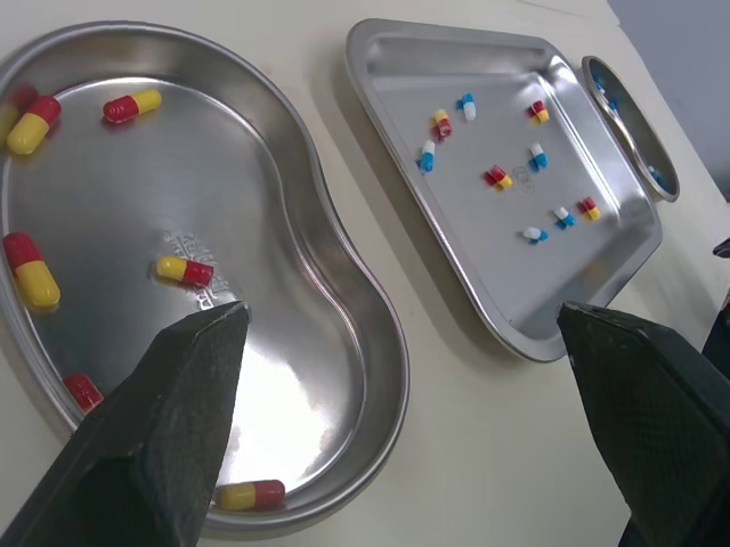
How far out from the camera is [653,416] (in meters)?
0.069

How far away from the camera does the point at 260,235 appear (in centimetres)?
18.3

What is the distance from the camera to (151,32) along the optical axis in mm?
166

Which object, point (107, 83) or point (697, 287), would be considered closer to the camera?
point (107, 83)

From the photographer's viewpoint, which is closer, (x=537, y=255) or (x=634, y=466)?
(x=634, y=466)

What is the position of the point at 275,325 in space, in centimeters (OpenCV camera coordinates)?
(-3.5, 2.0, 17.2)

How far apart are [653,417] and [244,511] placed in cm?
11.2

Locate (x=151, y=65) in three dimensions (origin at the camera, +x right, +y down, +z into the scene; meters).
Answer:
(-0.085, -0.081, 0.173)

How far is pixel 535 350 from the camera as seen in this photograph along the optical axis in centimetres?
22.2

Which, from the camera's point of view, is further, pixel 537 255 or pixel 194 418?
pixel 537 255

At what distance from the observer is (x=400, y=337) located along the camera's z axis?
0.177 meters

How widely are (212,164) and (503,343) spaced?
153 millimetres

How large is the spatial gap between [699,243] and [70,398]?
617 millimetres

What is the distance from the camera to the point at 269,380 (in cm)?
16.2

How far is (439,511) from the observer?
18.6 centimetres

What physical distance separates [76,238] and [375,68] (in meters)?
0.188

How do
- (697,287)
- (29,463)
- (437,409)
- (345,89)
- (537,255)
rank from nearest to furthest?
1. (29,463)
2. (437,409)
3. (345,89)
4. (537,255)
5. (697,287)

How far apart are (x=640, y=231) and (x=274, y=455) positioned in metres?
0.367

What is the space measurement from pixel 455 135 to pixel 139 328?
23.4 cm

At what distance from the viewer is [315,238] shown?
0.601ft

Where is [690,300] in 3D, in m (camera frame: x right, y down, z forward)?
(0.317, 0.026, 0.436)

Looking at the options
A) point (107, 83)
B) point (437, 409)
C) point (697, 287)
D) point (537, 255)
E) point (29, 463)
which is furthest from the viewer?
point (697, 287)

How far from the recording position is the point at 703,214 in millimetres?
564
